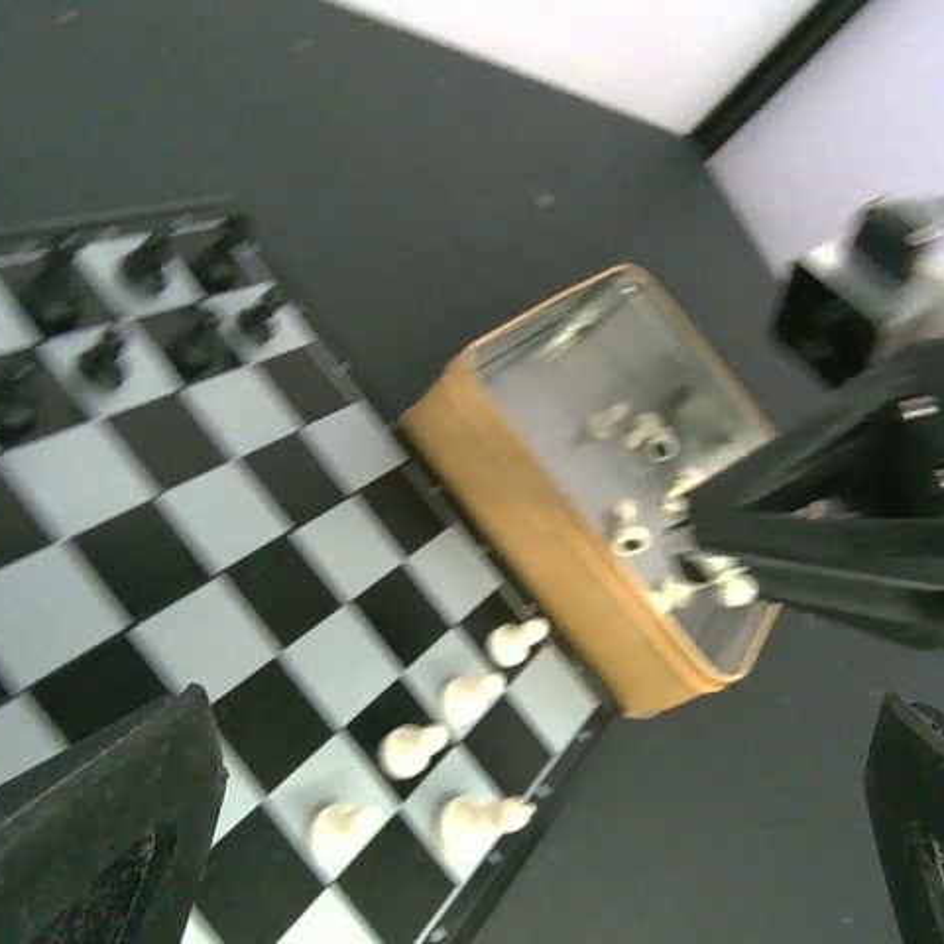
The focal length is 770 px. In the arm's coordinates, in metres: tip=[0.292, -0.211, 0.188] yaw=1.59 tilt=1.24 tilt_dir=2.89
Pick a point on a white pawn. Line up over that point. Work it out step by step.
White pawn: at (510, 644)
Spot straight below the gripper: (178, 924)
Error right in the image ≈ 0.091 m
Error up in the image ≈ 0.104 m
Image right, in the arm's axes = (cos(yaw), sin(yaw)) = (cos(1.59), sin(1.59)) = (-0.019, 1.000)
Image up, in the arm's axes = (-sin(yaw), cos(yaw)) = (-1.000, -0.019)
Move = error right * image right + error up * image up = 0.091 * (-0.019, 1.000) + 0.104 * (-1.000, -0.019) = (-0.106, 0.089) m
Target = tip + move = (0.292, -0.211) + (-0.106, 0.089) = (0.186, -0.122) m
Length of the move = sqrt((-0.106)^2 + 0.089^2) = 0.138 m
Already lined up (within 0.02 m)? 0.138 >= 0.02, so no
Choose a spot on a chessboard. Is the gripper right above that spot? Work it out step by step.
Chessboard: at (166, 500)
Spot straight below the gripper: (178, 924)
Error right in the image ≈ -0.040 m
Error up in the image ≈ 0.116 m
Image right, in the arm's axes = (cos(yaw), sin(yaw)) = (cos(1.59), sin(1.59)) = (-0.019, 1.000)
Image up, in the arm's axes = (-sin(yaw), cos(yaw)) = (-1.000, -0.019)
Move = error right * image right + error up * image up = -0.040 * (-0.019, 1.000) + 0.116 * (-1.000, -0.019) = (-0.115, -0.042) m
Target = tip + move = (0.292, -0.211) + (-0.115, -0.042) = (0.177, -0.253) m
Length of the move = sqrt((-0.115)^2 + (-0.042)^2) = 0.122 m
Lined up (within 0.02 m)? 0.122 >= 0.02, so no
